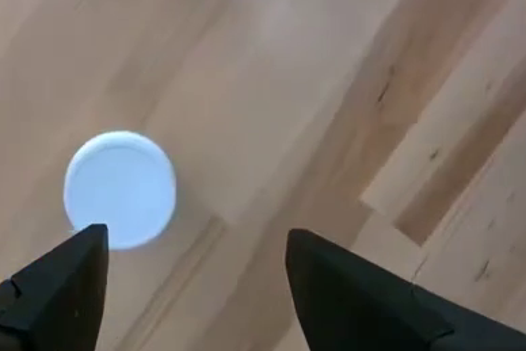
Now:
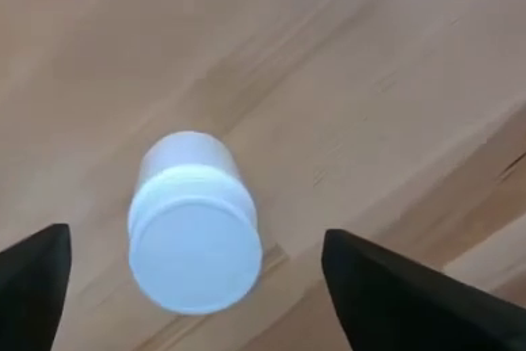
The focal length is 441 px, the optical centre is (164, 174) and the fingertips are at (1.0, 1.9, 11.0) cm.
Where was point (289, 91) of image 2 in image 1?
[181, 83]
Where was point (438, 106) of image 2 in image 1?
[304, 66]
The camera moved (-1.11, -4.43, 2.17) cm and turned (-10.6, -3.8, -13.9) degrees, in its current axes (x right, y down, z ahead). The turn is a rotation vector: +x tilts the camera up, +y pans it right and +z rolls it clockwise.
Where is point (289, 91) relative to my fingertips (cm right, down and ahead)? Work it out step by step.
Same point in image 1: (181, 83)
Lens distortion: small
Without the rotation = (181, 83) rotated by (10.6, 3.8, 13.9) degrees = (245, 4)
Disparity in y = 4 - 91 = -87 px
Pixels from centre = 4 - 174 = -170 px
Depth = (focal length × move down - pixels from centre × move ahead) / disparity = (441 × (-4.43) - (-170) × 2.17) / (-87) = (-1953.63 - (-368.9)) / (-87) = -1584.73 / (-87) = 18.2 cm
Right of the camera = (x - centre x) × depth / focal length = (289 - 164) × 18.2 / 441 = 5.2 cm
Down from the camera = (y - centre y) × depth / focal length = (91 - 174) × 18.2 / 441 = -3.4 cm
From the fingertips = (right, down, depth) - fingertips = (5.2, -3.4, 18.2) - (1.0, 1.9, 11.0) = (4.2, -5.3, 7.2) cm
Between the fingers? no
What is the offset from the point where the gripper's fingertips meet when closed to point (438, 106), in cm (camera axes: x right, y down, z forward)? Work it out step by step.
Same point in image 1: (304, 66)
Lens distortion: small
Without the rotation = (304, 66) rotated by (10.6, 3.8, 13.9) degrees = (380, 16)
Disparity in y = 16 - 106 = -90 px
Pixels from centre = 16 - 174 = -158 px
Depth = (focal length × move down - pixels from centre × move ahead) / disparity = (441 × (-4.43) - (-158) × 2.17) / (-90) = (-1953.63 - (-342.86)) / (-90) = -1610.77 / (-90) = 17.9 cm
Right of the camera ≈ 11.3 cm
Down from the camera ≈ -2.8 cm
From the fingertips = (right, down, depth) - fingertips = (11.3, -2.8, 17.9) - (1.0, 1.9, 11.0) = (10.3, -4.7, 6.9) cm
Between the fingers? no
